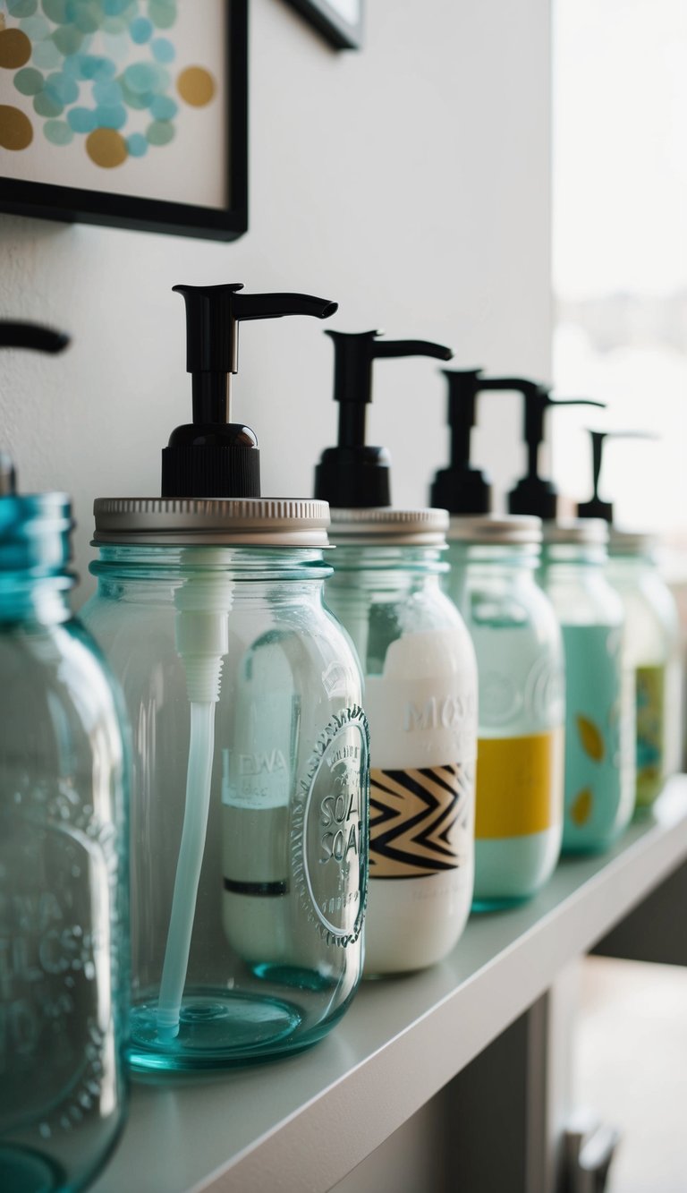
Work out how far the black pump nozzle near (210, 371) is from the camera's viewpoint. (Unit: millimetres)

Roughly 561 millimetres

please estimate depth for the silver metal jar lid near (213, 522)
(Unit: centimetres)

Roughly 52.8 centimetres

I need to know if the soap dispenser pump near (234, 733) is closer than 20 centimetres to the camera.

No

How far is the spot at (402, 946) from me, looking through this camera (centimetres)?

Roughly 62.1 centimetres

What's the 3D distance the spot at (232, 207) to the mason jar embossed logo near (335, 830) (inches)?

Roughly 9.1 inches

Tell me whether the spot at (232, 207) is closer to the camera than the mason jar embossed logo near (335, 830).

No

